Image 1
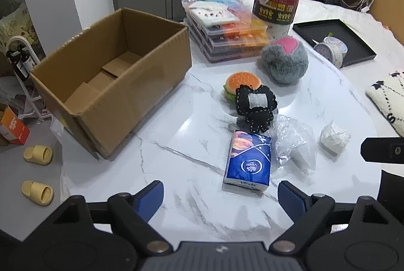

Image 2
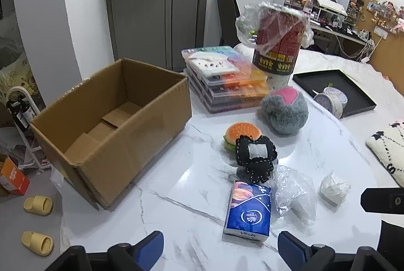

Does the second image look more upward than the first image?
Yes

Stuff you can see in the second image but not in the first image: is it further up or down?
Up

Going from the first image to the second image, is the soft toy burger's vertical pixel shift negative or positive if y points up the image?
Negative

